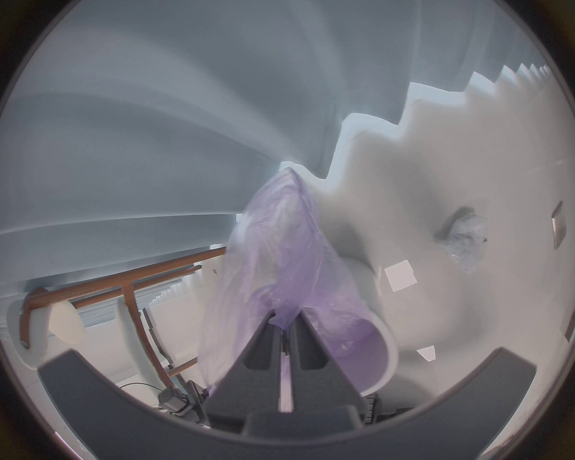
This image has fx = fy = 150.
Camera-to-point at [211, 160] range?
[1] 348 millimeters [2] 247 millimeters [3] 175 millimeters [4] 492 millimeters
2
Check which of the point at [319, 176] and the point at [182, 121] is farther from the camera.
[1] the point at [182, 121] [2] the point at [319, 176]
2
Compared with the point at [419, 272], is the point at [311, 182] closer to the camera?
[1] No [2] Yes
1
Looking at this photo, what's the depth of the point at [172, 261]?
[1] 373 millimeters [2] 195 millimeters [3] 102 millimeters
1
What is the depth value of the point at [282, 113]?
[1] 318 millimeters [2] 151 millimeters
2
